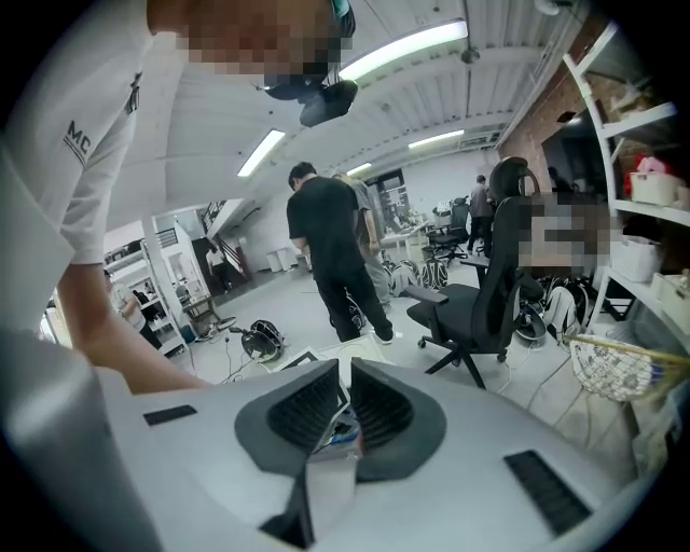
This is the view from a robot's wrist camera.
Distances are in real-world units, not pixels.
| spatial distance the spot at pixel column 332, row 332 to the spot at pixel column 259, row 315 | 1.61 m |
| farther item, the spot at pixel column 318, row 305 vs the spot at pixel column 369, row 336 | the spot at pixel column 318, row 305 |
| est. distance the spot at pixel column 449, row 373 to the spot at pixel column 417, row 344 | 0.35 m |
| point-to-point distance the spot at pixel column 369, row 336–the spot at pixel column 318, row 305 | 2.12 m |
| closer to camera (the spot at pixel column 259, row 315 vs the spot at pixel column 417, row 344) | the spot at pixel column 417, row 344 |
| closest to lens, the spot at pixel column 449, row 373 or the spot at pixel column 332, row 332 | the spot at pixel column 449, row 373 |
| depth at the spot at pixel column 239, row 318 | 2.63 m |
